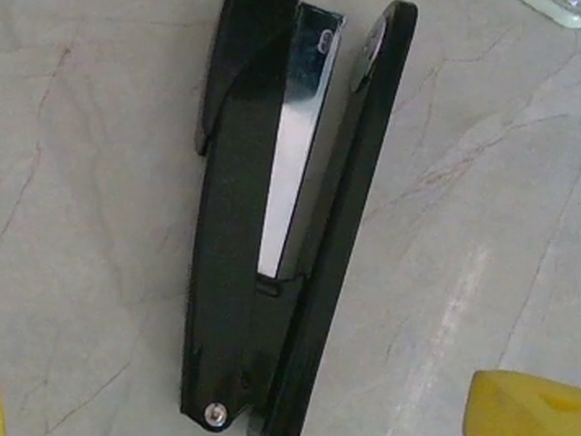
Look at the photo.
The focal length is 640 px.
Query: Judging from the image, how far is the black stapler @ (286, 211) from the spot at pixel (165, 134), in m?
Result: 0.049 m.
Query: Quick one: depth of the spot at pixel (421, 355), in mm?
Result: 229 mm.
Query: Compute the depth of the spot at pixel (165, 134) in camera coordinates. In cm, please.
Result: 21.5 cm.
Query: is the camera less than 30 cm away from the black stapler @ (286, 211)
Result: Yes.
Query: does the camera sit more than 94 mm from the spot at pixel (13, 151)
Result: Yes.
